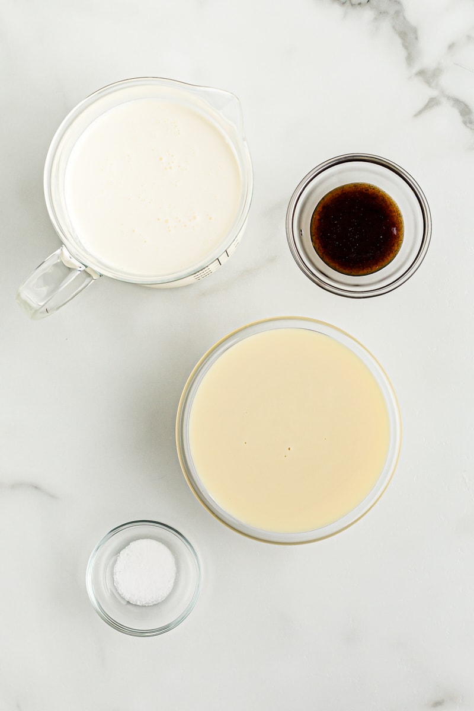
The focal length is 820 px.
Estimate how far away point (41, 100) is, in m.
0.463
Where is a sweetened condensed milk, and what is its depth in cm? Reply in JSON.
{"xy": [288, 430], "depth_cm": 42.9}
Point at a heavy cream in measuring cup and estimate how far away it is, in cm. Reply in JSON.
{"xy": [153, 188], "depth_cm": 41.3}
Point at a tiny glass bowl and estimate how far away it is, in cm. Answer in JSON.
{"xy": [384, 182], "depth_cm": 46.4}
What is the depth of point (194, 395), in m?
0.437
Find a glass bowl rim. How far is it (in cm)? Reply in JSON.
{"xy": [291, 535], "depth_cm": 44.2}
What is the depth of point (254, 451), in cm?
43.2
